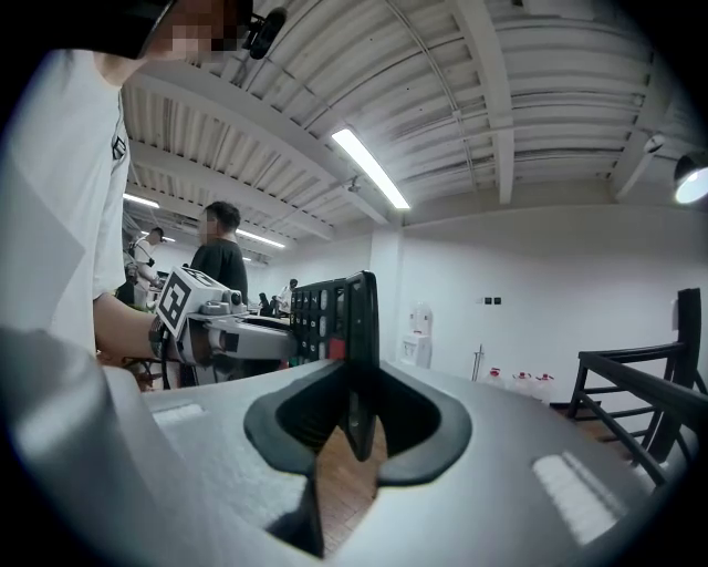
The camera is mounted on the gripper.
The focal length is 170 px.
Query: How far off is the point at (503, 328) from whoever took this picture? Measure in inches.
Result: 62.1
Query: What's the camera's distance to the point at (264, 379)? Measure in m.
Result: 0.075
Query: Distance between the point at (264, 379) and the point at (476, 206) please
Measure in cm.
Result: 266.6
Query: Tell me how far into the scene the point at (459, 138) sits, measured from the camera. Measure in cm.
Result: 100.2
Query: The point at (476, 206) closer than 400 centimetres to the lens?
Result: Yes.
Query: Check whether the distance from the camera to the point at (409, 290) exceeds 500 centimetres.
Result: No.
